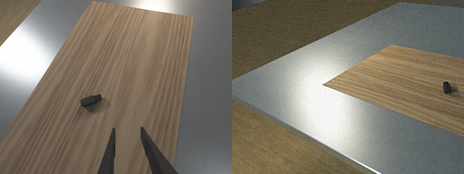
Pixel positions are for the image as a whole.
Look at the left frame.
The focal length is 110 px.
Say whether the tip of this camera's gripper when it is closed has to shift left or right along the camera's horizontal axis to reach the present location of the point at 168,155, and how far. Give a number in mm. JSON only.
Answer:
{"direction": "right", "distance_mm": 91}

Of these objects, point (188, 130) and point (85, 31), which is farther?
point (85, 31)

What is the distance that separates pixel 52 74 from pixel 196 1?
53.7cm

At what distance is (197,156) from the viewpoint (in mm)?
227

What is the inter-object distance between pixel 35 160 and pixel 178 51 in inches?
17.25

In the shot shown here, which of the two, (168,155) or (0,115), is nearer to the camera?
(168,155)

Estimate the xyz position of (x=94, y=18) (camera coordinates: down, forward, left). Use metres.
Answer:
(-0.237, 0.395, 0.073)

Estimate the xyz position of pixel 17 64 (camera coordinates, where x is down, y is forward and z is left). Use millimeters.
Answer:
(-69, 344, 297)

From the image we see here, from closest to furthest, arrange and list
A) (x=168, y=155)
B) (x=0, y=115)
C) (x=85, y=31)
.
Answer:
(x=168, y=155) → (x=0, y=115) → (x=85, y=31)

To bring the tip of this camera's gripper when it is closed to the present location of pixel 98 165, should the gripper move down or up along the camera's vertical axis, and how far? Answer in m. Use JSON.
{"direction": "down", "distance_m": 0.096}

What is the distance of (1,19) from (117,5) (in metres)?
1.88

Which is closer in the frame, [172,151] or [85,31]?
[172,151]

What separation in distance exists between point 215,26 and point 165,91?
28.6cm

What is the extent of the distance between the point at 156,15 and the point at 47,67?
38.9cm

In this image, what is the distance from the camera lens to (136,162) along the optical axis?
0.23 metres

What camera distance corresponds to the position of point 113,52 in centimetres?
33.5

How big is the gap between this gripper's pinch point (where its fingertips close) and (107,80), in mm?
171

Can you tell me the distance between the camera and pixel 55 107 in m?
0.28

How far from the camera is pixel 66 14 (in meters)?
0.42

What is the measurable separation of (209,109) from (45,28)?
543 mm

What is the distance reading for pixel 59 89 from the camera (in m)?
0.30

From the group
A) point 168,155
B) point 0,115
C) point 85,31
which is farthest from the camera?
point 85,31

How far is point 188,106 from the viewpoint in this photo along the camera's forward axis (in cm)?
26.6

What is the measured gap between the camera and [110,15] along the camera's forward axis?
0.40 meters

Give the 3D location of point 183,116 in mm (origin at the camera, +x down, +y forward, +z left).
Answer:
(68, 257, -154)

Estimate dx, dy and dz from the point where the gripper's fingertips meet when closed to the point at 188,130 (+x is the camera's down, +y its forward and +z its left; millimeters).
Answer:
(32, 92, -140)

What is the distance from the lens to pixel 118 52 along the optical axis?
33.3cm
